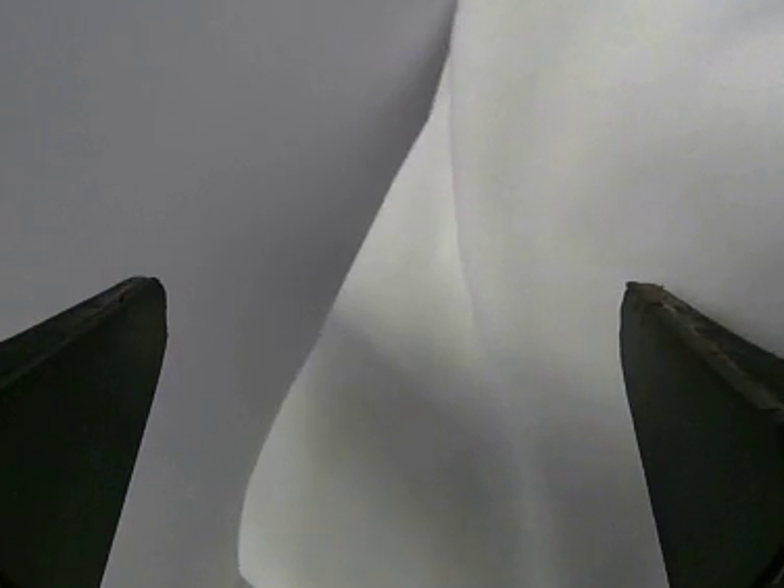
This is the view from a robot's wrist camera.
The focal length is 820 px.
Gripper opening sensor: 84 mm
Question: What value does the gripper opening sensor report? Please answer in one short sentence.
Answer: The gripper opening sensor reports 84 mm.

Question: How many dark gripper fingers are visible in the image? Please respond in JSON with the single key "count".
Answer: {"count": 2}

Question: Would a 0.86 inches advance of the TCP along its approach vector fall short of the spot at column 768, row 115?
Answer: Yes.

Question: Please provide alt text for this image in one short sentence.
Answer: A wrist-camera view shows white fabric on a grey surface between two dark gripper fingers.

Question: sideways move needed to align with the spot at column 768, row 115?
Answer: Right: 3.2 inches.

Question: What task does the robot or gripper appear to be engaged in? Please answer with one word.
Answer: Grasping

